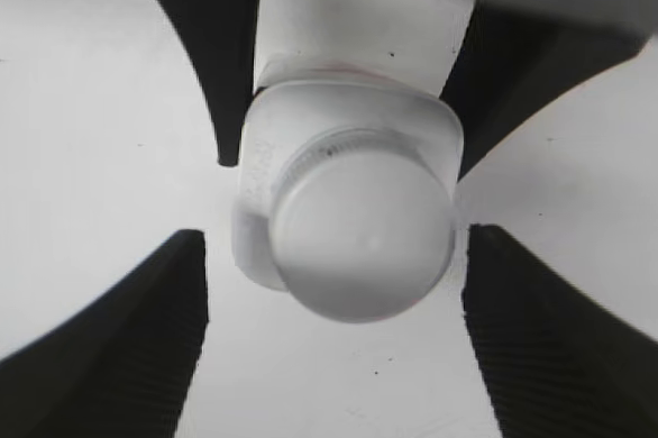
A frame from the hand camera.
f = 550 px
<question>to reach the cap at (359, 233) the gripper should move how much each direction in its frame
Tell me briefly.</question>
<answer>0.4 centimetres right, 0.9 centimetres up and 0.1 centimetres forward in the hand's frame.</answer>
